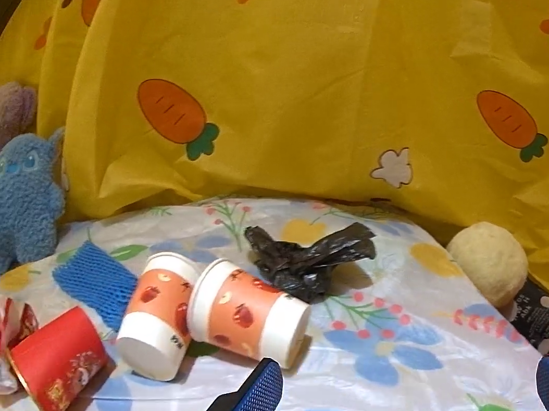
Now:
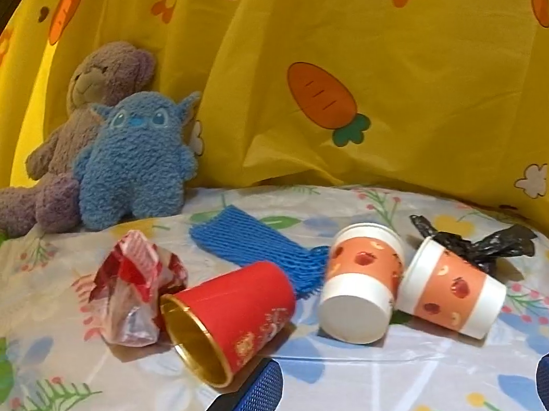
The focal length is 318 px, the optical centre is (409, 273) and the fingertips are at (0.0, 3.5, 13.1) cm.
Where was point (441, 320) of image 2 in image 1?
[239, 351]
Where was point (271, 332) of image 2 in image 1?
[82, 376]
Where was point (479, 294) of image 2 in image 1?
[264, 321]
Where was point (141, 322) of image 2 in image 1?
[5, 372]
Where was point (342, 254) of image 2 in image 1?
[136, 290]
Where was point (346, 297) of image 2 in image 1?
[126, 338]
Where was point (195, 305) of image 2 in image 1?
[18, 358]
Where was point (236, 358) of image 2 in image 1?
[50, 404]
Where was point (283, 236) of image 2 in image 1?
[124, 268]
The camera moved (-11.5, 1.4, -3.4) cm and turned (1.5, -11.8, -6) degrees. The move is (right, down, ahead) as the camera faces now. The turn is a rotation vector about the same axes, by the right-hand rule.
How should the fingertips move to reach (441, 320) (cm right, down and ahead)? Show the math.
Match in image 1: (239, 351)
Lens distortion: too large to triangulate
Depth ≈ 26.4 cm
Right of the camera = (x − centre x) × depth ÷ focal length = (441 − 409) × 26.4 ÷ 318 = 2.7 cm
Down from the camera = (y − centre y) × depth ÷ focal length = (320 − 273) × 26.4 ÷ 318 = 3.9 cm
Offset = (right, down, depth) − fingertips = (2.7, 3.9, 26.4) − (0.0, 3.5, 13.1) = (2.7, 0.4, 13.3) cm
Between the fingers? no
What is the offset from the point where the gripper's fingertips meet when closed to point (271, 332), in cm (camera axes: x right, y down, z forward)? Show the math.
Match in image 1: (82, 376)
Lens distortion: too large to triangulate
Depth ≈ 19.8 cm
Right of the camera ≈ -9.3 cm
Down from the camera ≈ 4.0 cm
Offset = (right, down, depth) − fingertips = (-9.3, 4.0, 19.8) − (0.0, 3.5, 13.1) = (-9.3, 0.5, 6.7) cm
Between the fingers? no
